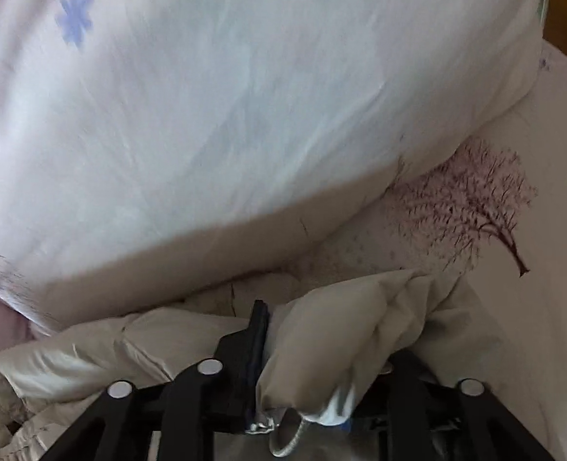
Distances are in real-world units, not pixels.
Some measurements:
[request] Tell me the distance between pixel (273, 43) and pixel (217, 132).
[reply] 3.9 cm.
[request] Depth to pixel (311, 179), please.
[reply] 13.9 cm.
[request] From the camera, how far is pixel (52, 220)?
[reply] 11.7 cm.
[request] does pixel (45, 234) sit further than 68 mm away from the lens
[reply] Yes.
